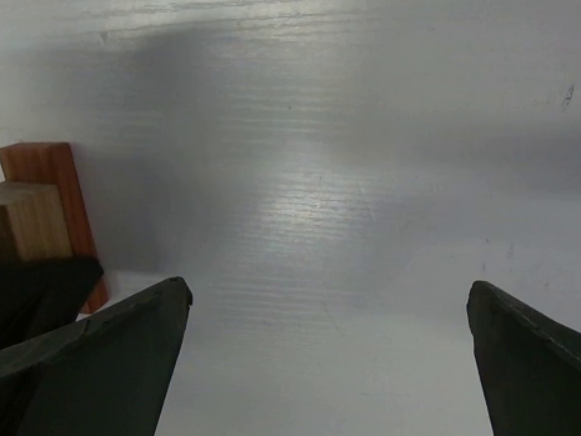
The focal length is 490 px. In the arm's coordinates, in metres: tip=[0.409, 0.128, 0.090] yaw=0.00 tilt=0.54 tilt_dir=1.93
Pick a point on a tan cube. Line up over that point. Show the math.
Tan cube: pixel (10, 222)
Going straight down, the gripper lands at: (369, 209)
Offset right in the picture ≈ -0.148 m
Offset up in the picture ≈ 0.000 m
Picture right, in the arm's axes = (cos(yaw), sin(yaw)) = (cos(0.00), sin(0.00)) = (1.000, 0.000)
Picture up, in the arm's axes = (-sin(yaw), cos(yaw)) = (0.000, 1.000)
Move = offset right × picture right + offset up × picture up = -0.148 × (1.000, 0.000) + 0.000 × (0.000, 1.000) = (-0.148, 0.000) m
New position = tip + move = (0.409, 0.128) + (-0.148, 0.000) = (0.261, 0.128) m
Distance to move = √((-0.148)² + 0.000²) = 0.148 m
Lined up already (within 0.02 m)? 0.148 ≥ 0.02, so no
